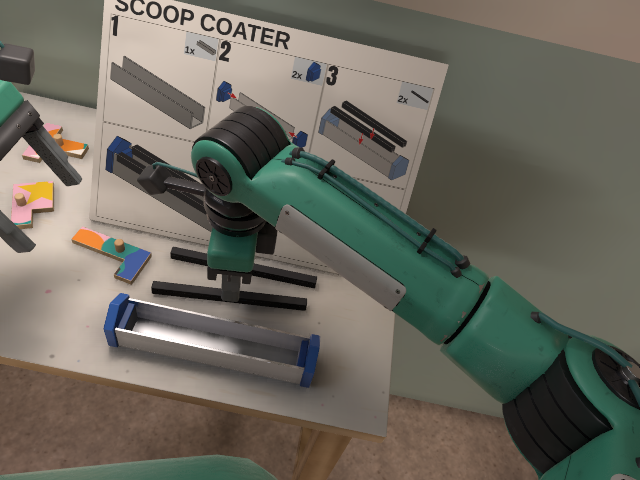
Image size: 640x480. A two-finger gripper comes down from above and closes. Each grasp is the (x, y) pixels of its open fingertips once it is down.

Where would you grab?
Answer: [[91, 257], [143, 243]]

